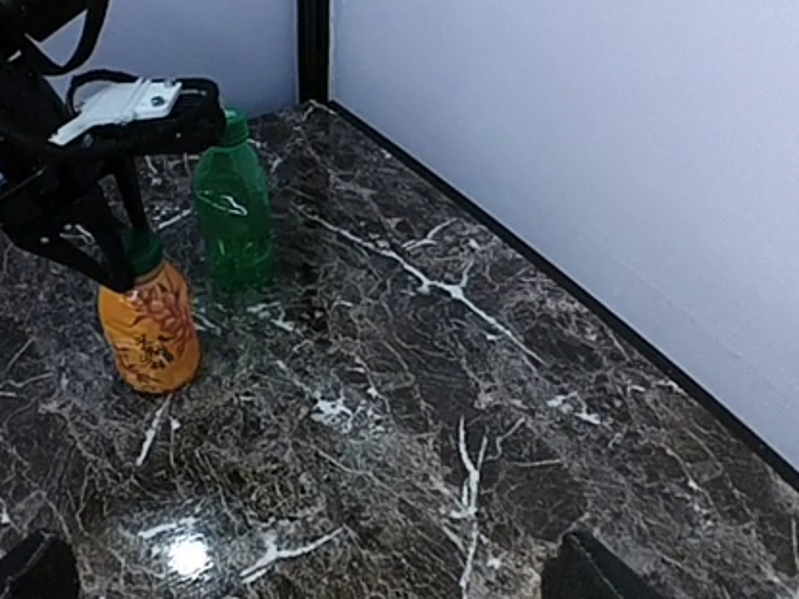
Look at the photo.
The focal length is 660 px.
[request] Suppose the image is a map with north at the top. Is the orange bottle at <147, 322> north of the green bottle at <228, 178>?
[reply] no
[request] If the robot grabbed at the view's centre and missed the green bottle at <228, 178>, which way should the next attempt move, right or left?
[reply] left
